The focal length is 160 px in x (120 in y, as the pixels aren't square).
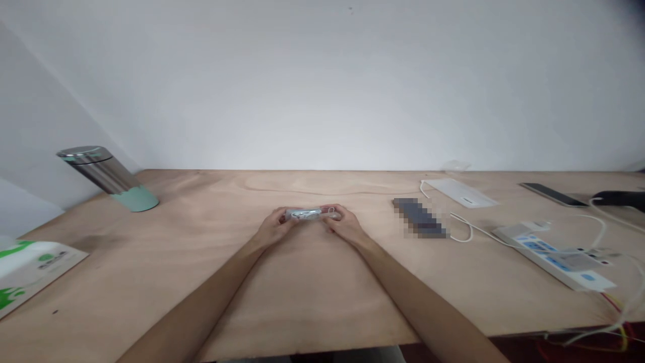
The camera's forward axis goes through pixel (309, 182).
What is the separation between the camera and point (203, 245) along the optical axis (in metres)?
0.362

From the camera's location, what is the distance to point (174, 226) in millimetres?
403

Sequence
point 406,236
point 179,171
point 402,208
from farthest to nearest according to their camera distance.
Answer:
1. point 179,171
2. point 402,208
3. point 406,236

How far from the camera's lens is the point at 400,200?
519mm

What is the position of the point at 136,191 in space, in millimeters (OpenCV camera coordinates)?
(-456, 33, 418)

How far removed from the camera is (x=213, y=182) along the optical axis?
58.6 cm

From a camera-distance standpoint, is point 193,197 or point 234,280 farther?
point 193,197

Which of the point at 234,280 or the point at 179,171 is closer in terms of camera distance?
the point at 234,280

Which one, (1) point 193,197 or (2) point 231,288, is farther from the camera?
(1) point 193,197

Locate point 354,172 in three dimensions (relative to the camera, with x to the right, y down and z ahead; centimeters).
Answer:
(19.4, -5.3, 68.9)

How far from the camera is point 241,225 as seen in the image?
40.9 centimetres

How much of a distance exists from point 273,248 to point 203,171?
531mm

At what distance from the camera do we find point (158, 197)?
49.6 centimetres

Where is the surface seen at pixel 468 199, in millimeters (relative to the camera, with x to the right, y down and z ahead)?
(567, 83, 565)

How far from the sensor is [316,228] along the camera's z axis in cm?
40.7

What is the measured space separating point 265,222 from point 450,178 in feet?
2.614

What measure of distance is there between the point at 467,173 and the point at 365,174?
0.511 m

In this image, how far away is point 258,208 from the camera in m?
0.463

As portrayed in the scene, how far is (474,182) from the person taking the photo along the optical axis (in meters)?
0.669

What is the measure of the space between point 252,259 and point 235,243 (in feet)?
0.283

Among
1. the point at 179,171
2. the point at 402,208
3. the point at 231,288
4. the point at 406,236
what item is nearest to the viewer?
the point at 231,288

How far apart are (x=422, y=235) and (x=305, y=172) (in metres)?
0.462

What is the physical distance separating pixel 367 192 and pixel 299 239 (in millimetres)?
316
